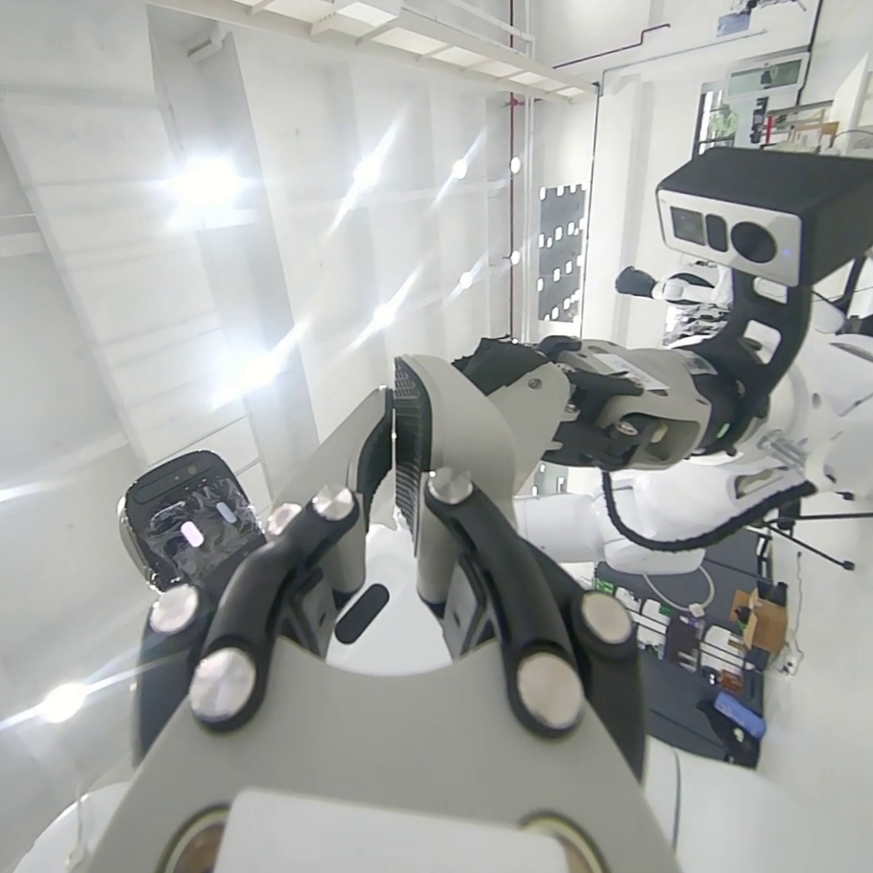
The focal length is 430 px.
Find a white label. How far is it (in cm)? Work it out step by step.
Position in the image: (296, 858)
Edges: (219, 856), (564, 856)
Size in pixels = 564 - 219 = 345 px
Real size: about 3.6 cm
Distance from the camera = focal length * real size / size in pixels = 430 * 3.6 / 345 = 4.5 cm
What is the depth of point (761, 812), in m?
0.29
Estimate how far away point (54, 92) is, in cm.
362.9
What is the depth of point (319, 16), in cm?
474.2
